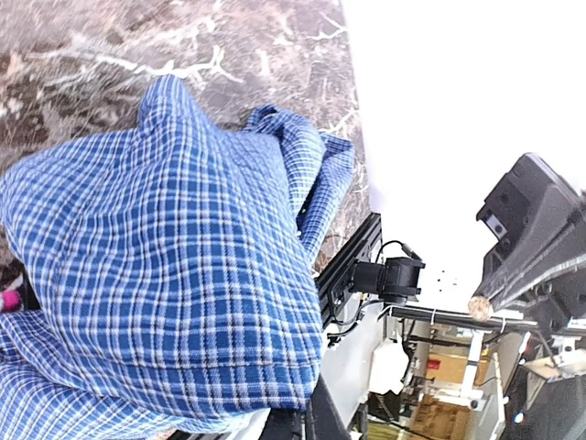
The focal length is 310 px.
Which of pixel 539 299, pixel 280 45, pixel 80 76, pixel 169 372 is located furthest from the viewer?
pixel 280 45

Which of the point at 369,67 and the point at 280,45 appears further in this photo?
the point at 369,67

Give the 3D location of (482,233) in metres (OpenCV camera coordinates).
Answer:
(0.463, 0.036, 0.652)

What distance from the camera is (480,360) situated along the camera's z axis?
70.9cm

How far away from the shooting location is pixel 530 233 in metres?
0.112

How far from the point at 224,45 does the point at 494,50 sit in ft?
1.746

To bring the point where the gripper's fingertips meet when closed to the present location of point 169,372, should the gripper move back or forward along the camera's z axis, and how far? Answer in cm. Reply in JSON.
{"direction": "back", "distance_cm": 1.7}

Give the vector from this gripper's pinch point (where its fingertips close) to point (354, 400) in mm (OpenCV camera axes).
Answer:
(181, 449, 668)

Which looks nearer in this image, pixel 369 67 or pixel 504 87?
pixel 504 87

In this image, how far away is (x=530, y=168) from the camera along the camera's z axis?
0.453 feet

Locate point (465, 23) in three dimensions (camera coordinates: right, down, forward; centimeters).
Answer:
(35.5, -39.1, 47.7)

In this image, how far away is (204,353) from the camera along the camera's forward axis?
0.075 metres

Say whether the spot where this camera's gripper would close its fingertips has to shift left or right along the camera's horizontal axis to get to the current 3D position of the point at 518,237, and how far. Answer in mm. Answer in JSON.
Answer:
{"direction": "right", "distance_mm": 132}

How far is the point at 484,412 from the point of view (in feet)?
1.990

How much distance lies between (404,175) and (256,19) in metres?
0.497

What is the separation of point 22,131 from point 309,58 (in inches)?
16.10

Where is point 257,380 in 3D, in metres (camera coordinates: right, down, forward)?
(-0.008, 0.041, 0.072)

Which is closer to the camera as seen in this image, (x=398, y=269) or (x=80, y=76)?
(x=80, y=76)

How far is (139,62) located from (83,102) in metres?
0.062

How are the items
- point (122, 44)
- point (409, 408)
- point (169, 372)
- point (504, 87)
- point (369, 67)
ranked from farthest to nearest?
point (409, 408), point (369, 67), point (504, 87), point (122, 44), point (169, 372)

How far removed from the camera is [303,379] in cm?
7.7

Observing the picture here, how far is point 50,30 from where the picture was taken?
15.0cm

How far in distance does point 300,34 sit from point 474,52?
0.369m

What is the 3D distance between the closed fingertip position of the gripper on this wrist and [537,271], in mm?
108

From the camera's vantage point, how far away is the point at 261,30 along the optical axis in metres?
0.344

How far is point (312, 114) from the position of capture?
18.19 inches

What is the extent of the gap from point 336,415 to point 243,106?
1.063 feet
